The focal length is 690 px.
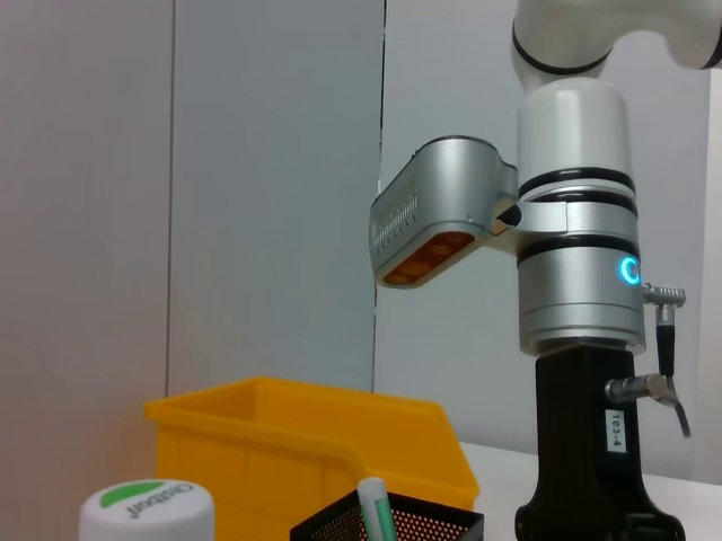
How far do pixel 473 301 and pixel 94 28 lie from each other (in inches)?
22.29

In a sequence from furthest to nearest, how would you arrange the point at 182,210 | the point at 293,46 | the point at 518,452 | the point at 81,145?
the point at 518,452 → the point at 293,46 → the point at 182,210 → the point at 81,145

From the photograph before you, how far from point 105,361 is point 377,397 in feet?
0.711

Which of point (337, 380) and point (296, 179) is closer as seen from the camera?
point (296, 179)

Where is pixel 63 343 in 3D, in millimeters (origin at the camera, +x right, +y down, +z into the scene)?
(-208, 50, 498)

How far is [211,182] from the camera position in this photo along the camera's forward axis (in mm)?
629

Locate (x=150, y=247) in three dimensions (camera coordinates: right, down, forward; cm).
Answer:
(-16.7, -2.1, 56.6)

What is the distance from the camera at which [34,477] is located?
484 millimetres

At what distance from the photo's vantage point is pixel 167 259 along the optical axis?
0.585m

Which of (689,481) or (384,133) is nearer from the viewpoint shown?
(689,481)

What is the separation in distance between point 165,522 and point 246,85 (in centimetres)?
56.8

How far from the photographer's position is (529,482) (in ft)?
2.390

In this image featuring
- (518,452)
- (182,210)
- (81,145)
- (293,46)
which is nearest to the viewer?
(81,145)

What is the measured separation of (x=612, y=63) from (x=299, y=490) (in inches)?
25.25

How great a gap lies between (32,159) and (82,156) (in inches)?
1.64

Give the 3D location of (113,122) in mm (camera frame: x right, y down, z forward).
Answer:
(-183, -115, 526)

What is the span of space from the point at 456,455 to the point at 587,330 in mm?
218

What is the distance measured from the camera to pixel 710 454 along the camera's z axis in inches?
93.14

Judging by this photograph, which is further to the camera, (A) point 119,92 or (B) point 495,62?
(B) point 495,62

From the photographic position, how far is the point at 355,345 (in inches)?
35.82

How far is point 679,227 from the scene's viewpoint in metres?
0.801

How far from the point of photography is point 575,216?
36.4 centimetres

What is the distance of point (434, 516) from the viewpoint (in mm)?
361
